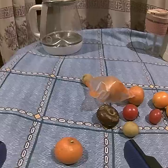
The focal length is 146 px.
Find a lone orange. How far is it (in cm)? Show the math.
Pixel: (69, 150)
Edge pixels: (58, 161), (78, 140)
Size in the image = √((78 - 58)² + (161 - 140)²) = 29 px
Physical size ≈ 4.0 cm
Depth = focal length · physical size / size in the image = 146 · 4.0 / 29 = 20.1 cm
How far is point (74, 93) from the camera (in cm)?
31.7
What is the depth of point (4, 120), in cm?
25.8
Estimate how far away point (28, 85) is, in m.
0.336
